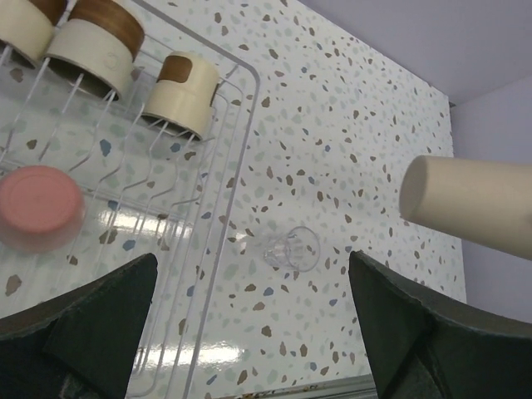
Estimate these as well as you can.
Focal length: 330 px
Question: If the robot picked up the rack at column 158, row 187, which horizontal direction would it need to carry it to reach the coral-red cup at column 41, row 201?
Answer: left

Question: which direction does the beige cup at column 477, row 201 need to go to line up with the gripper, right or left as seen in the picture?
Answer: left

